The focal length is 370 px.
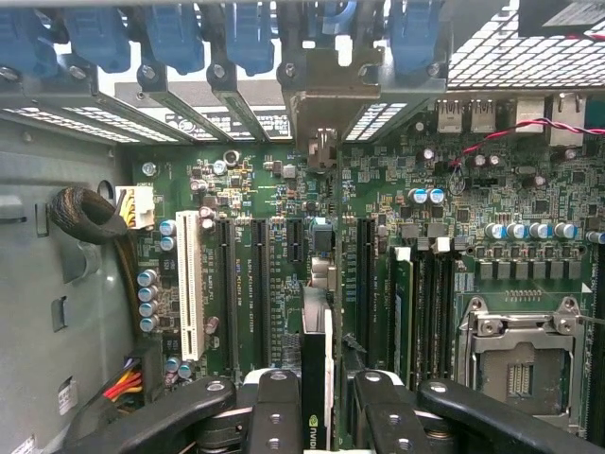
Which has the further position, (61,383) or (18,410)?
(61,383)

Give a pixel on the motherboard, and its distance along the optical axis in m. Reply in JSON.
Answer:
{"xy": [275, 189], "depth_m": 0.217}

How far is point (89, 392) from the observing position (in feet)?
0.605

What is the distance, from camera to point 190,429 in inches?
3.48

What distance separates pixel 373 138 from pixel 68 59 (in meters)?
0.143

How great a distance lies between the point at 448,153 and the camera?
0.210 meters

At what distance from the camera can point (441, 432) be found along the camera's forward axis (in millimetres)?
92

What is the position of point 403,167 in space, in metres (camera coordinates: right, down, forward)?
(0.059, -0.037, 0.215)

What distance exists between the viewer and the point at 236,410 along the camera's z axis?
0.091m

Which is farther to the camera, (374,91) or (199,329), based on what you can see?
(199,329)

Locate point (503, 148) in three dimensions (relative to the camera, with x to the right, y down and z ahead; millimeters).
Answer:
(114, -47, 209)

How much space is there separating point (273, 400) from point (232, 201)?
14.4cm

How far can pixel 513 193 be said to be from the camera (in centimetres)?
21.5

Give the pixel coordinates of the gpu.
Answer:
(317, 326)

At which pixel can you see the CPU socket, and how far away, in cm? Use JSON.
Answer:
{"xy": [515, 363], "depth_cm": 22.3}

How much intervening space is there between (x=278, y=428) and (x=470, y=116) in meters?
0.184

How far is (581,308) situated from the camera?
221 mm

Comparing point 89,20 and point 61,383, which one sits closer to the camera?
point 89,20

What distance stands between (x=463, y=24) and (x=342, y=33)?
0.033m

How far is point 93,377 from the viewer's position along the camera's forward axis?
0.188 metres
